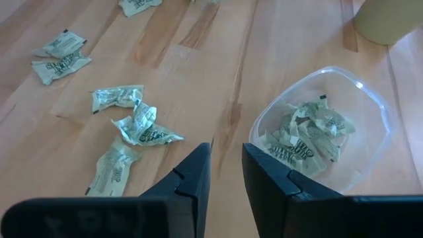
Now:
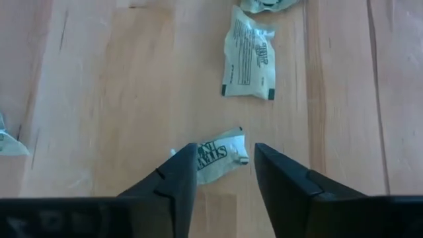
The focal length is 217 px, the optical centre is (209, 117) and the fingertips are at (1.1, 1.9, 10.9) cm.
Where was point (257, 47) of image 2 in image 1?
[115, 169]
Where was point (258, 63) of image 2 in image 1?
[112, 180]
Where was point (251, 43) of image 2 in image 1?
[112, 166]
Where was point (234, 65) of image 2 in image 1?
[100, 176]
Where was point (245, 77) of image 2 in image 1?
[102, 186]
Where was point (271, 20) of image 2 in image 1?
[143, 150]
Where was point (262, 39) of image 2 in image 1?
[121, 164]
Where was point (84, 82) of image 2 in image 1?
out of view
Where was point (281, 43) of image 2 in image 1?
[142, 168]
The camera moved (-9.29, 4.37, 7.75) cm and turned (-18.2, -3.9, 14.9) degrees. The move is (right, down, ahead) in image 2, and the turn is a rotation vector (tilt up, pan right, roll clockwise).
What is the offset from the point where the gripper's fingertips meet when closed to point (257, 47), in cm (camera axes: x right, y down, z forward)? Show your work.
Match in image 1: (115, 169)
Lens distortion: small
With the camera's turn undone = (115, 169) rotated by (18.2, 3.9, -14.9) degrees = (142, 118)
Disparity in x = 142 - 257 = -115 px
Pixels from centre = 142 - 209 = -67 px
Depth = (focal length × move right - pixels from centre × move ahead) / disparity = (217 × (-9.29) - (-67) × 7.75) / (-115) = (-2015.93 - (-519.25)) / (-115) = -1496.68 / (-115) = 13.0 cm
Right of the camera = (x - centre x) × depth / focal length = (257 - 209) × 13.0 / 217 = 2.9 cm
Down from the camera = (y - centre y) × depth / focal length = (47 - 117) × 13.0 / 217 = -4.2 cm
Offset = (right, down, depth) - fingertips = (2.9, -4.2, 13.0) - (1.1, 1.9, 10.9) = (1.8, -6.1, 2.1) cm
Would closing now pinch that exact spot? no
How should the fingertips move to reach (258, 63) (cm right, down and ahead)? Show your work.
Match in image 1: (112, 180)
Lens distortion: small
With the camera's turn undone = (112, 180) rotated by (18.2, 3.9, -14.9) degrees = (143, 128)
Disparity in x = 143 - 258 = -115 px
Pixels from centre = 143 - 209 = -66 px
Depth = (focal length × move right - pixels from centre × move ahead) / disparity = (217 × (-9.29) - (-66) × 7.75) / (-115) = (-2015.93 - (-511.5)) / (-115) = -1504.43 / (-115) = 13.1 cm
Right of the camera = (x - centre x) × depth / focal length = (258 - 209) × 13.1 / 217 = 3.0 cm
Down from the camera = (y - centre y) × depth / focal length = (63 - 117) × 13.1 / 217 = -3.3 cm
Offset = (right, down, depth) - fingertips = (3.0, -3.3, 13.1) - (1.1, 1.9, 10.9) = (1.9, -5.2, 2.2) cm
Would closing now pinch that exact spot? no
